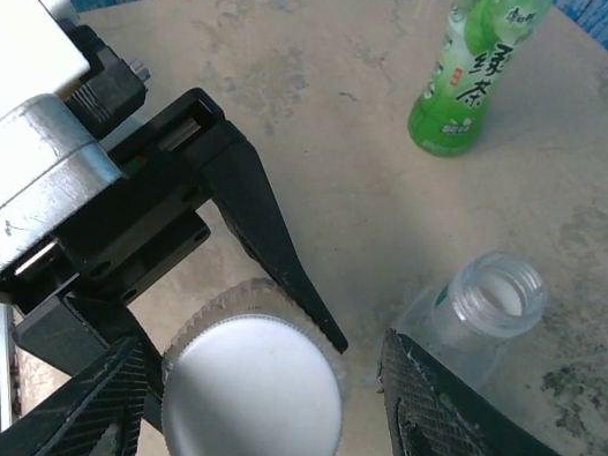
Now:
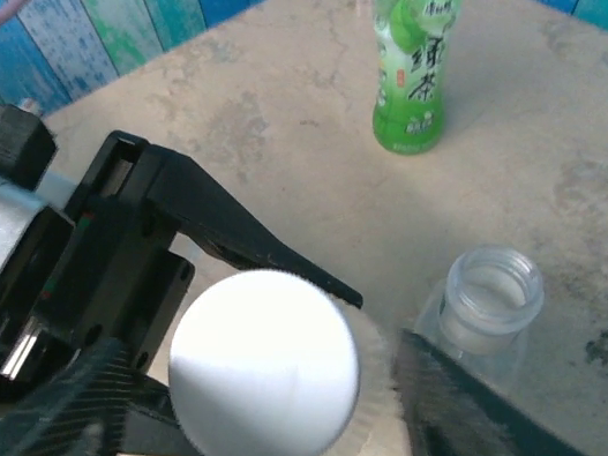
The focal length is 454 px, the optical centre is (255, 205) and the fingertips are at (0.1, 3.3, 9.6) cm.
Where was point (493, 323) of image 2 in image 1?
[486, 324]
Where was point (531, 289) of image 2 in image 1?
[532, 303]
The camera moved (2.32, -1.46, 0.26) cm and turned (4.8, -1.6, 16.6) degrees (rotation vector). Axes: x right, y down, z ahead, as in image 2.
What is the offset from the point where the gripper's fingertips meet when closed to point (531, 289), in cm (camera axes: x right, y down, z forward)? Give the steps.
Same point in image 1: (532, 303)
Lens distortion: small
With the camera's turn undone = (532, 303) rotated by (-4.8, 1.6, -16.6) degrees = (576, 257)
Shift in x = 576 − 531 = 45 px
Pixels from centre = 576 − 255 = 321 px
Depth = (focal length × move right − pixels from centre × move ahead) ÷ shift = (454 × 2.32 − 321 × 0.26) ÷ 45 = (1053.28 − 83.46) ÷ 45 = 969.82 ÷ 45 = 21.6 cm
Right of the camera = (x − centre x) × depth ÷ focal length = (531 − 255) × 21.6 ÷ 454 = 13.1 cm
Down from the camera = (y − centre y) × depth ÷ focal length = (289 − 205) × 21.6 ÷ 454 = 4.0 cm
From the fingertips = (right, down, depth) − fingertips = (13.1, 4.0, 21.6) − (0.1, 3.3, 9.6) = (13.0, 0.7, 12.0) cm
Would closing now pinch that exact spot? no
